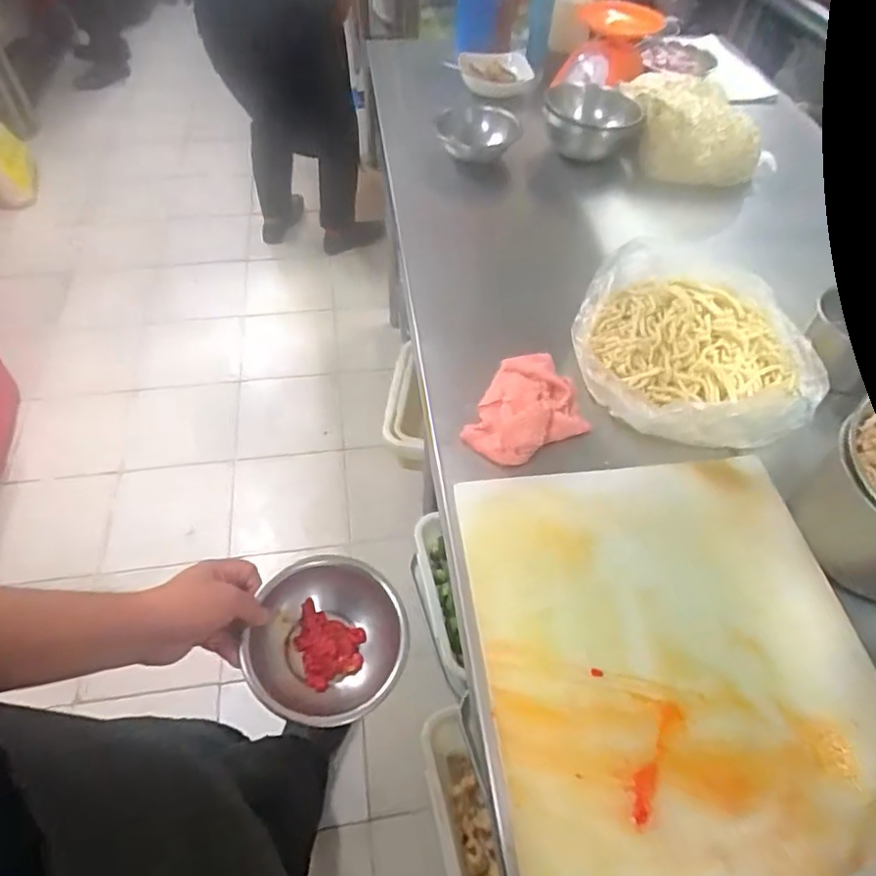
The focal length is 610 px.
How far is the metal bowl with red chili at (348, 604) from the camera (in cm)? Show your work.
Endpoints: (324, 554), (324, 728)
Physical size ≈ 17.2 cm
Apparent size = 728 − 554 = 174 px
Depth = focal length × physical size / apparent size = 610 × 17.2 / 174 = 60.3 cm
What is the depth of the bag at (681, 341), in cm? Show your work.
Endpoints: (575, 357), (820, 359)
Physical size ≈ 30.3 cm
Apparent size = √((820 − 575)² + (359 − 357)²) = 245 px
Depth = focal length × physical size / apparent size = 610 × 30.3 / 245 = 75.4 cm
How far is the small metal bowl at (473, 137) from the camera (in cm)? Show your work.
Endpoints: (436, 131), (521, 131)
Physical size ≈ 16.0 cm
Apparent size = 521 − 436 = 85 px
Depth = focal length × physical size / apparent size = 610 × 16.0 / 85 = 114.8 cm
